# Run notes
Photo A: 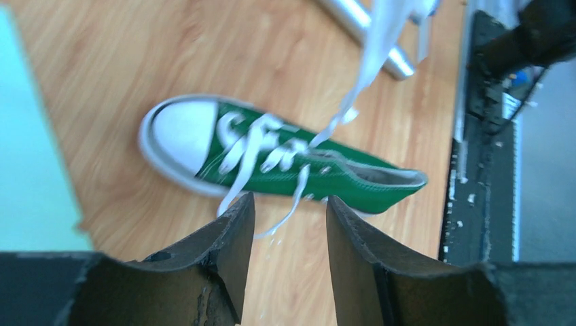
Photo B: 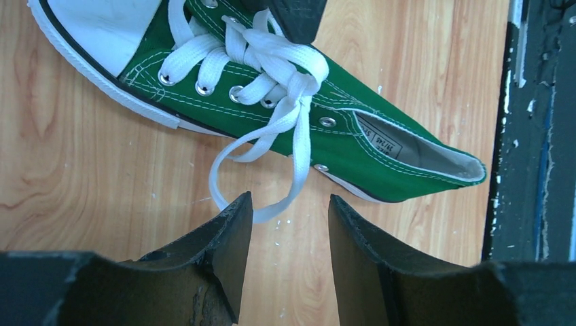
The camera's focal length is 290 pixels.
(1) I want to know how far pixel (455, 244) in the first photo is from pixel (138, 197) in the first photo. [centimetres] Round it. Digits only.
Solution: 37
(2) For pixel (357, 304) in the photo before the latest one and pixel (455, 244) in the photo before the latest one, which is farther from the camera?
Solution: pixel (455, 244) in the photo before the latest one
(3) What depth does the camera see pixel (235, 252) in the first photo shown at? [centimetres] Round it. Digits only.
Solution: 10
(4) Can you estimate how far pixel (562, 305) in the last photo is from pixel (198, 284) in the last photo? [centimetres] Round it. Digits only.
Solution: 6
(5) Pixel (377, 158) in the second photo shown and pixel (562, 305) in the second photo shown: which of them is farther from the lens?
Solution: pixel (377, 158) in the second photo shown
